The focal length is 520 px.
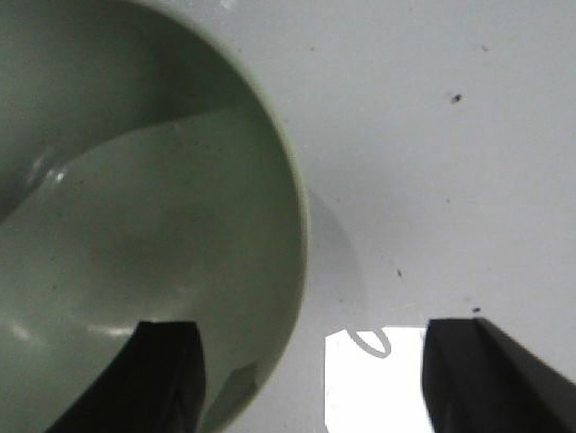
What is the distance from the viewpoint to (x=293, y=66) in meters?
0.207

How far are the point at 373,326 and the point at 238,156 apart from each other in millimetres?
85

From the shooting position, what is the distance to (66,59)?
0.176 metres

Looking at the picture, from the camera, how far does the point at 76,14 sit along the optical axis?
161mm

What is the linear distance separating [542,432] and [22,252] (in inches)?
7.46

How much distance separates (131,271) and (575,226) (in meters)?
0.176

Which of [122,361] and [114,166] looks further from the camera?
[114,166]

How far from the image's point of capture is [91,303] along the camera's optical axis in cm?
20.5

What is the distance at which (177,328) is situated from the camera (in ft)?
0.341

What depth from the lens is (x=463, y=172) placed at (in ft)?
0.682

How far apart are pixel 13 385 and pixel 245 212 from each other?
107 mm

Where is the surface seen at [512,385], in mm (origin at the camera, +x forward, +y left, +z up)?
(86, -37, -28)

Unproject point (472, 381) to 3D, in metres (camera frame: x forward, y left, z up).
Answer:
(0.089, -0.031, -0.028)

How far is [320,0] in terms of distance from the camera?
207 millimetres

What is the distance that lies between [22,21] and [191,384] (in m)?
0.125

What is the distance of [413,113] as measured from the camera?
0.207 m

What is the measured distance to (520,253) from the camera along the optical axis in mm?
208

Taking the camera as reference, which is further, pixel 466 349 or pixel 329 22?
pixel 329 22

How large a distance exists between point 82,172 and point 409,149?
0.418 ft

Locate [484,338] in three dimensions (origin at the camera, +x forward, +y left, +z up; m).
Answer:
(0.099, -0.037, -0.023)

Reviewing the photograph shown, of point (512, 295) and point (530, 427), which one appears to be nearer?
point (530, 427)
